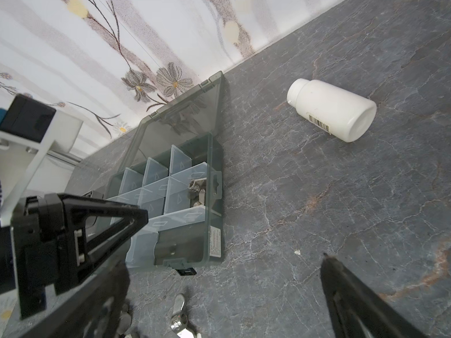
**If only the right half of the picture were blacked out, would the white bottle @ x=335, y=109 be mostly blacked out too? Answer in JSON.**
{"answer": "yes"}

**Imagine wiping the image blank with a sideways stroke beginning at the right border. Does the white bottle @ x=335, y=109 vanish ahead of the centre point? Answer in JSON.**
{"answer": "yes"}

